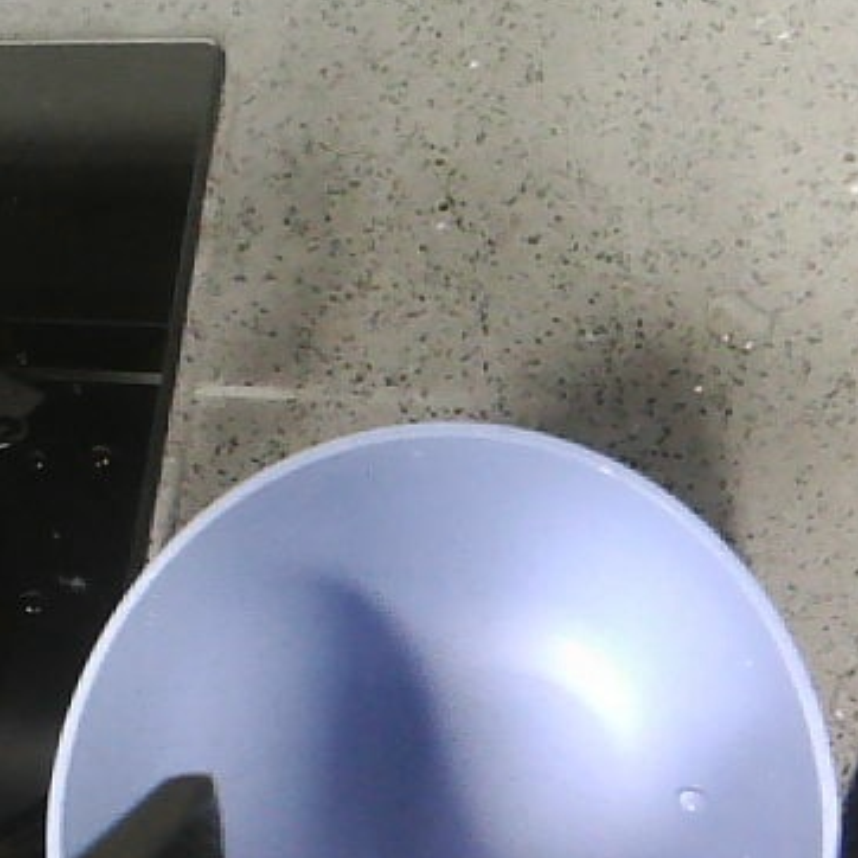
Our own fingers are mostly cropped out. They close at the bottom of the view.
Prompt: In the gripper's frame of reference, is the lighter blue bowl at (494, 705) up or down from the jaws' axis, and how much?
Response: 6.7 centimetres down.

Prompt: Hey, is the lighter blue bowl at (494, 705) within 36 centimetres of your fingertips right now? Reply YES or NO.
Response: YES.

